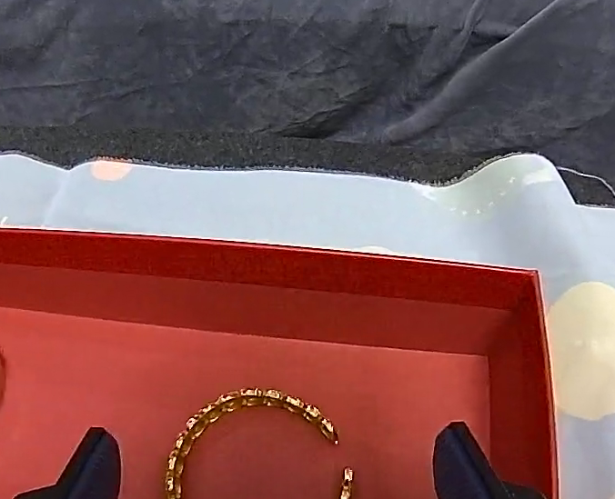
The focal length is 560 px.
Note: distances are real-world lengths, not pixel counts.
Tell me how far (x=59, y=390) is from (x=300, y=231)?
0.109 m

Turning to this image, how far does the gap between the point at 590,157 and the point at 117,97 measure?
24.56 inches

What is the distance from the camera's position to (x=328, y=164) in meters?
0.245

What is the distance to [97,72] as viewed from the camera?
0.663 meters

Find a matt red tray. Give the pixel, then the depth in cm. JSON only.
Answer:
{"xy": [540, 376], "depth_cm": 13.3}

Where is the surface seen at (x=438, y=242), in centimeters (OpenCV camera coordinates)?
(5.1, -0.3, 21.8)

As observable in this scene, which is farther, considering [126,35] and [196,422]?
[126,35]

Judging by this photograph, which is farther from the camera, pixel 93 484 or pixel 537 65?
pixel 537 65

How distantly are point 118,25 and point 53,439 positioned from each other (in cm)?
57.5

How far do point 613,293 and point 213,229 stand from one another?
152 millimetres

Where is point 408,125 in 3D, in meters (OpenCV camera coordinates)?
(0.129, -0.157, 0.697)

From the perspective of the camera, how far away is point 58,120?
72.2 centimetres

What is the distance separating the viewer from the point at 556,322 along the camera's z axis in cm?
17.8

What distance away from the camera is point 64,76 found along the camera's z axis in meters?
0.668

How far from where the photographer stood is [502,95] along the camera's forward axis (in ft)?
2.083

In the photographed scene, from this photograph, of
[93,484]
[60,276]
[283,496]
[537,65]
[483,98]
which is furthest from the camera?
[483,98]

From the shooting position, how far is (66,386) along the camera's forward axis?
0.181 metres

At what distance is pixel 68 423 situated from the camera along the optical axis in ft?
0.565
